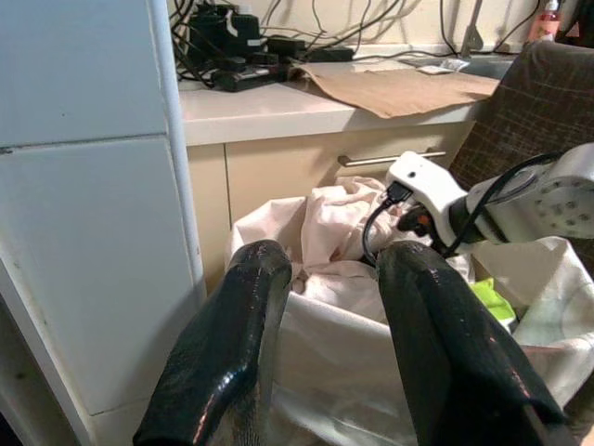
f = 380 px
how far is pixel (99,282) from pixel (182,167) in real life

5.1 inches

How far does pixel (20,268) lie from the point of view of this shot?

11.5 inches

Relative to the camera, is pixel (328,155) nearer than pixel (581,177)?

no

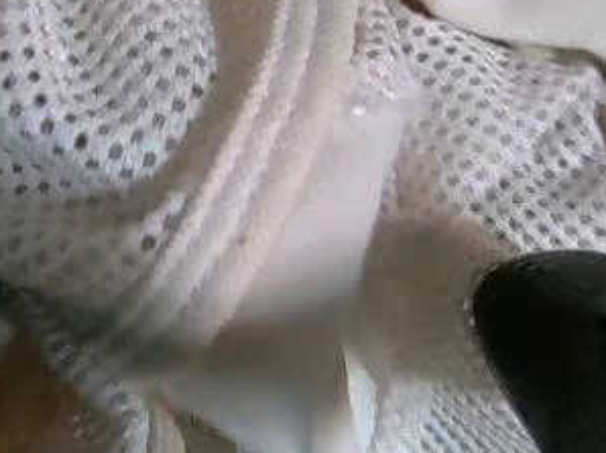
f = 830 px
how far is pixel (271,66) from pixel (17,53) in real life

1.0 inches

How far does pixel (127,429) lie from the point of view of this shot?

3.5 inches

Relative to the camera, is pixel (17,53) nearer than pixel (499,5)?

yes

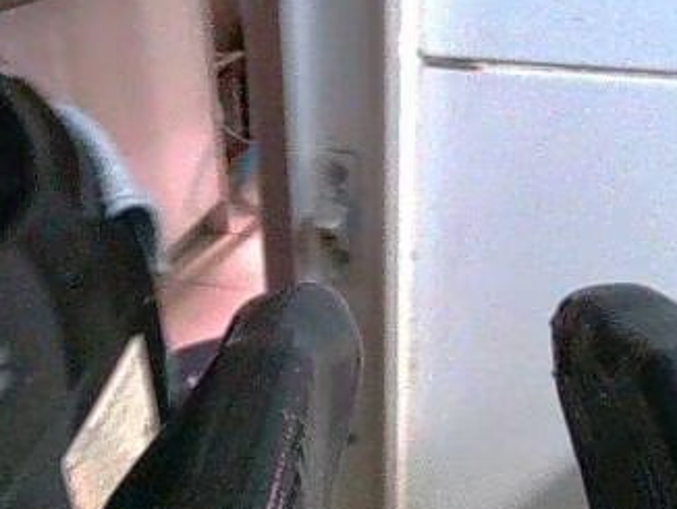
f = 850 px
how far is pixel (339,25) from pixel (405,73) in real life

1.5 inches

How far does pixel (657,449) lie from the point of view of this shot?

2.7 inches

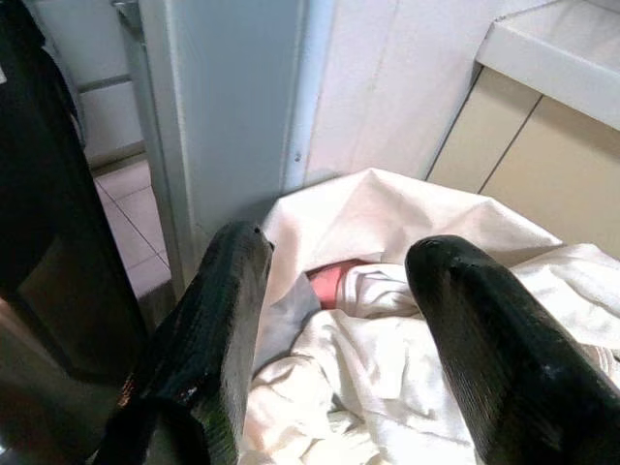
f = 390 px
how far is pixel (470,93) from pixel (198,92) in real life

10.3 inches

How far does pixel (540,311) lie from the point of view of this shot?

2.6 inches

